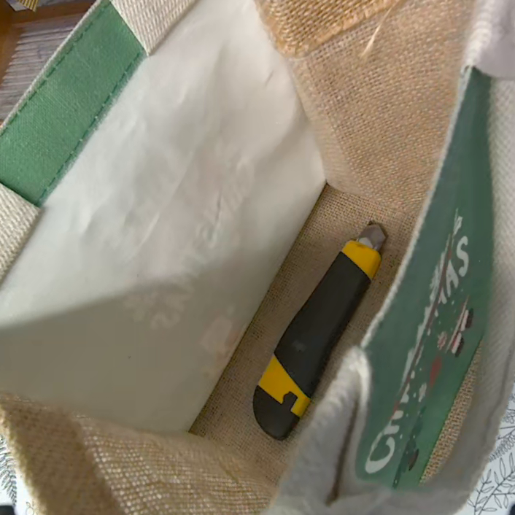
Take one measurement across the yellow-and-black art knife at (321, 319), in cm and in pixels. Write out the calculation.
Physical size ~ 16.3 cm
Edges: (264, 431), (370, 224)
Size in the image = sqrt((370 - 264)**2 + (431 - 224)**2) = 233 px
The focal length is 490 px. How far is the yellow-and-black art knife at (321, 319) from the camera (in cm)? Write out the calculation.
Distance = focal length * physical size / size in the image = 490 * 16.3 / 233 = 34.3 cm
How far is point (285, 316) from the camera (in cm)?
37.6
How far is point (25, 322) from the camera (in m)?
0.216
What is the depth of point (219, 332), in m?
0.345
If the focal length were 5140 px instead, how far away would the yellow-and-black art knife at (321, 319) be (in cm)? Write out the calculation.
Distance = focal length * physical size / size in the image = 5140 * 16.3 / 233 = 359.6 cm
